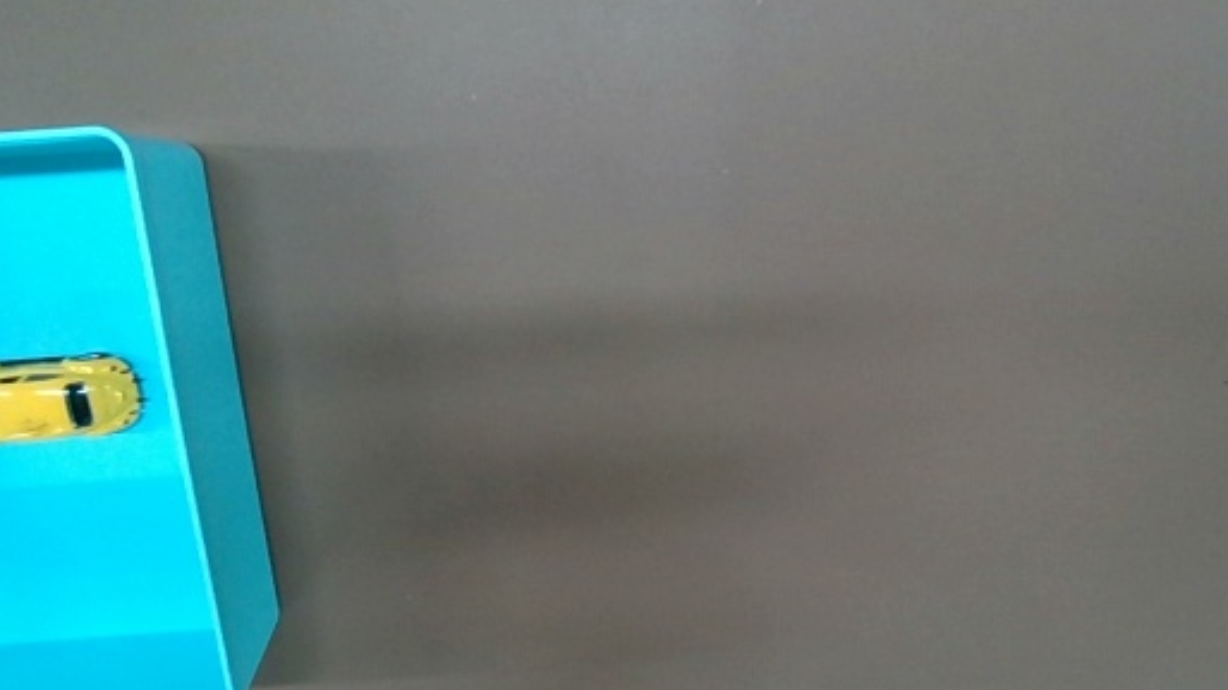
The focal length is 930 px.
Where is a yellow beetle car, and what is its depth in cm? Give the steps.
Location: (3, 401)
Edges: (37, 358), (45, 439)
Span in the image = √((45 - 37)² + (439 - 358)²) = 81 px
Actual span ≈ 4.6 cm
Depth = focal length × actual span / span in the image = 930 × 4.6 / 81 = 52.8 cm
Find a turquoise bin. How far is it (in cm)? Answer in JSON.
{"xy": [68, 595], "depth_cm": 57.7}
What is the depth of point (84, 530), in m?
0.57
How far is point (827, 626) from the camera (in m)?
0.61
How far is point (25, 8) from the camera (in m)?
0.48
